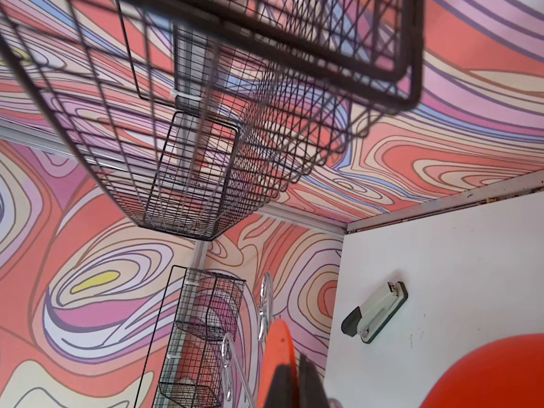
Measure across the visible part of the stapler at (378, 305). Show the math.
Real span ≈ 14.3 cm
Opposite edges: (353, 336), (398, 281)
Span in pixels = √((398 − 353)² + (336 − 281)²) = 71 px
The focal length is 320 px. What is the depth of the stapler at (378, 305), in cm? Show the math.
Distance = focal length × real span ÷ span in pixels = 320 × 14.3 ÷ 71 = 64.5 cm
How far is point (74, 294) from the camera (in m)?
0.717
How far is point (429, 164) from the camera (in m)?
0.498
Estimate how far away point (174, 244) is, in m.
0.801
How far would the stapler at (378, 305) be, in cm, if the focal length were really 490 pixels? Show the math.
Distance = focal length × real span ÷ span in pixels = 490 × 14.3 ÷ 71 = 98.7 cm
